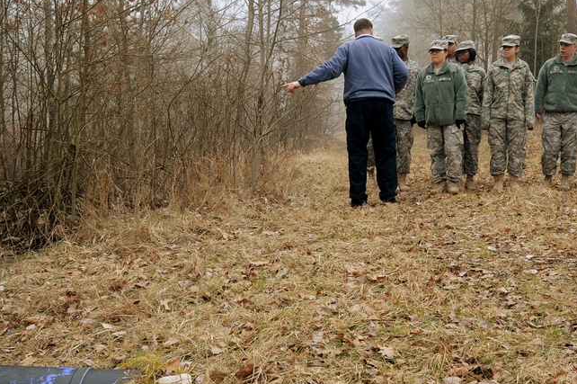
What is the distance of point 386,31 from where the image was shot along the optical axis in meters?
49.5

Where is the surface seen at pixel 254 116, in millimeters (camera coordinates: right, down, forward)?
(-517, -1159, 9687)

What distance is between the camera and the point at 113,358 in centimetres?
404

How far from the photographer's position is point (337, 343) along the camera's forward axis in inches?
151

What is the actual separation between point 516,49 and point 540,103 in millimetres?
807

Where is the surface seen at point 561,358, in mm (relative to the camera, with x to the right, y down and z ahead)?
(1553, 947, 3499)

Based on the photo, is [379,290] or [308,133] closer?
[379,290]

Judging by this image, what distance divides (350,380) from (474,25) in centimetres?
1694

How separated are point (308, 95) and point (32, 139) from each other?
7555mm

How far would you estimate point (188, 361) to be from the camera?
3698 mm

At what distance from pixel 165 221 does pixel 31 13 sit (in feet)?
9.17

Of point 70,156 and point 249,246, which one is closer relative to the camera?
point 249,246

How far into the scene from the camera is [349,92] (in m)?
7.72

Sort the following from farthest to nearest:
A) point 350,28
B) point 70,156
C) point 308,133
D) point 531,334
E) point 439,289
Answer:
point 350,28 > point 308,133 > point 70,156 > point 439,289 > point 531,334

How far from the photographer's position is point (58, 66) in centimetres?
708

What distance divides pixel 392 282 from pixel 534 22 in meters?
16.1

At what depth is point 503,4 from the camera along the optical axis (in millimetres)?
18432

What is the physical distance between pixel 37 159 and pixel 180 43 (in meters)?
2.61

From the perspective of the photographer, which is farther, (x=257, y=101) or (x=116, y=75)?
(x=257, y=101)

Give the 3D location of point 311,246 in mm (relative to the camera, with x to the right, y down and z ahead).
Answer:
(226, 540, 6114)

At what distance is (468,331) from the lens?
3937 mm

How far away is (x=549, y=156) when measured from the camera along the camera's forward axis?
8339 millimetres

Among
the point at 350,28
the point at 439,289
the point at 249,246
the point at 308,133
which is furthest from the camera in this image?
the point at 350,28
